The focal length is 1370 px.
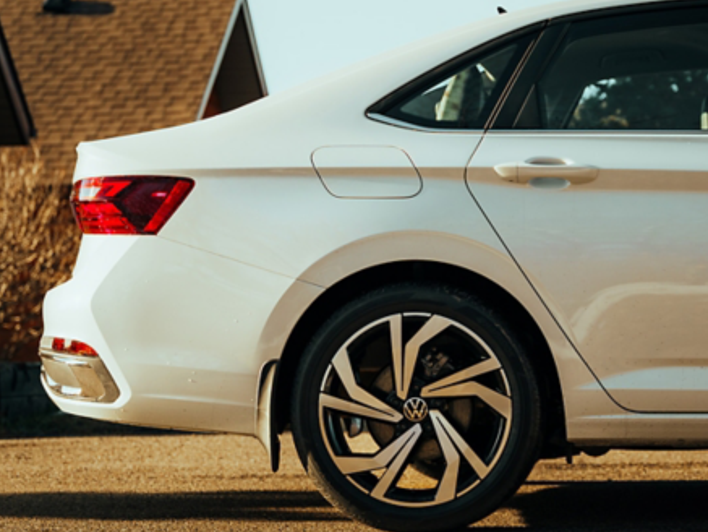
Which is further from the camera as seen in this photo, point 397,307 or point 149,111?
point 149,111

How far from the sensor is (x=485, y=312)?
4.23 metres

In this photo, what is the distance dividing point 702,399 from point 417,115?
127 cm

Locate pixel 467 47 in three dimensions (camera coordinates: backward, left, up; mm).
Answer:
(-4465, -372, 716)

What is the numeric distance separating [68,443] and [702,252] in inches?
216

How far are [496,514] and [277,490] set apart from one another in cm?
115

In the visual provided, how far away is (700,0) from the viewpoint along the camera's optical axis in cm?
451

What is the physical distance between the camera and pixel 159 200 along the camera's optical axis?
439 cm

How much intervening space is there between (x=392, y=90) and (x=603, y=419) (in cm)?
125

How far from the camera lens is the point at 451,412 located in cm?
425

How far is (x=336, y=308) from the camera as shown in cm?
435

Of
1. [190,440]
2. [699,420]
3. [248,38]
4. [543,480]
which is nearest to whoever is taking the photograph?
[699,420]

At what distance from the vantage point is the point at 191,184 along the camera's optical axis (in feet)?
14.4

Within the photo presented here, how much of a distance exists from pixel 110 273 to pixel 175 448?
393 cm

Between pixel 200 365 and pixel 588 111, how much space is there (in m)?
1.49

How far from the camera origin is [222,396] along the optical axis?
14.2ft

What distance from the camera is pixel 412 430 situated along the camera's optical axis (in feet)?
13.7

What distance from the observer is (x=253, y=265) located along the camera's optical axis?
4.31 meters

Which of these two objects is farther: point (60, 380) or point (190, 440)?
point (190, 440)

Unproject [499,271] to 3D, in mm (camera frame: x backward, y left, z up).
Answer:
(-4246, -455, -18)

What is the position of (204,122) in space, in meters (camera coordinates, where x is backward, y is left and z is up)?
(-4.52, 0.49, 0.47)

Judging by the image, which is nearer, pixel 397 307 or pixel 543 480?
pixel 397 307

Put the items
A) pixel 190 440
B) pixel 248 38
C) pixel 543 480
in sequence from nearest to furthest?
1. pixel 543 480
2. pixel 190 440
3. pixel 248 38
